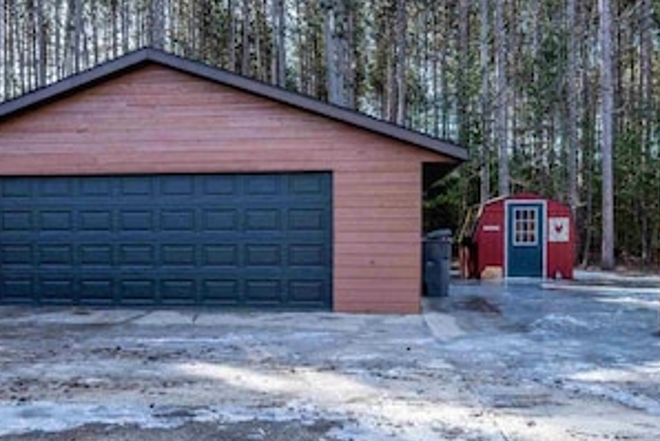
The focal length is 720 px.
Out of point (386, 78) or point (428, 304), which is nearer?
point (428, 304)

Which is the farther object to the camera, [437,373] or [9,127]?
[9,127]

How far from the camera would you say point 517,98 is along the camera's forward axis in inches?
941

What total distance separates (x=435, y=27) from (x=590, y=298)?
17708 mm

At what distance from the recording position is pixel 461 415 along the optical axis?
4318 millimetres

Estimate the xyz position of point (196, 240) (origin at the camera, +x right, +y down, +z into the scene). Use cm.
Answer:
(-188, 29, 988)

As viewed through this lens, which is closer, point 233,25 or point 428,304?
point 428,304

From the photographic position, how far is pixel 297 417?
420cm

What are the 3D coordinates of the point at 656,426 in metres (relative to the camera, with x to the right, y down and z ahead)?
(1.85, 1.18, 4.14)

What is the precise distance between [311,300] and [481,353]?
3.62 m

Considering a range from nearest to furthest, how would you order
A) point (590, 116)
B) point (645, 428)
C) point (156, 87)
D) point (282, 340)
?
point (645, 428) < point (282, 340) < point (156, 87) < point (590, 116)

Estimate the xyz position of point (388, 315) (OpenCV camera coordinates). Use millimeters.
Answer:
(751, 1254, 9348)

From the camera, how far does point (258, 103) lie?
32.1 ft

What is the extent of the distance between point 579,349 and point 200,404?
3878 millimetres

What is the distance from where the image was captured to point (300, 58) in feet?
92.7

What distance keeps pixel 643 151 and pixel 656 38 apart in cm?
482

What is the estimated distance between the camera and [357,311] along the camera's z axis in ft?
31.5

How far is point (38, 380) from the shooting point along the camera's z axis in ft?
16.9

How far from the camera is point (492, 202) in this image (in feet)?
51.5

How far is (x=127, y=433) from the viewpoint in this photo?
3.82 meters

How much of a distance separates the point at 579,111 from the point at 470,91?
3.39m

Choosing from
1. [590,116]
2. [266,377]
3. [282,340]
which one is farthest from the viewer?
[590,116]

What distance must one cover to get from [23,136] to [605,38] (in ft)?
45.8
